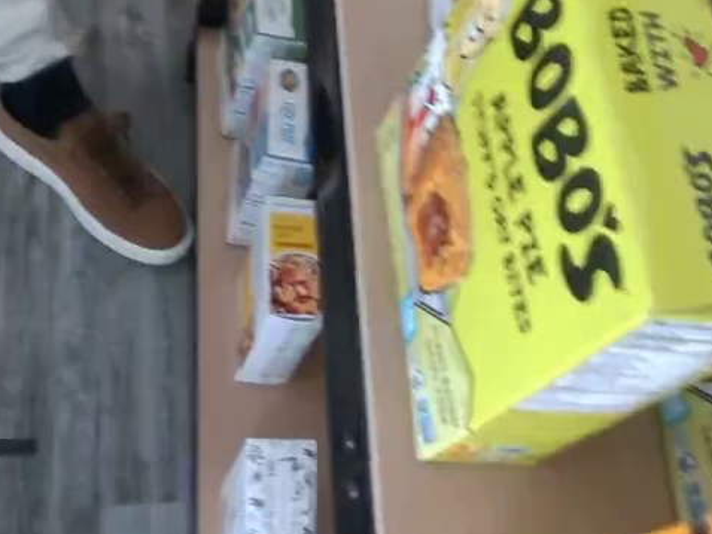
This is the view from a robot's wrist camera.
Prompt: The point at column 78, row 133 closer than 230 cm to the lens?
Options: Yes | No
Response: Yes

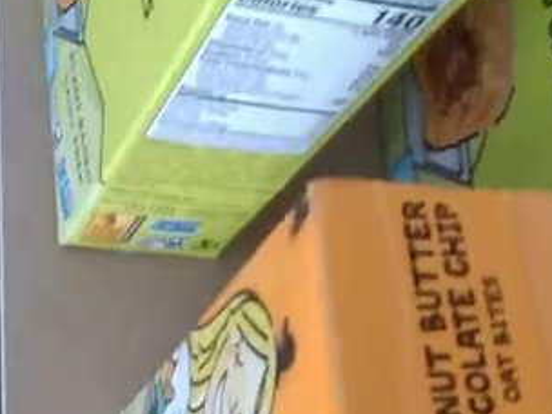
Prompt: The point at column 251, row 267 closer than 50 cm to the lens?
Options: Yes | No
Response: Yes

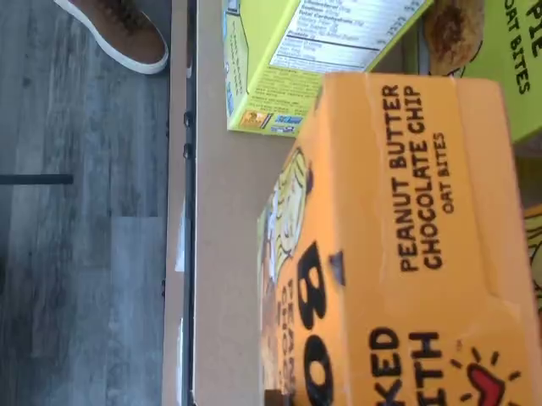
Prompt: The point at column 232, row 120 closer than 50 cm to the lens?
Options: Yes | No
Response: Yes

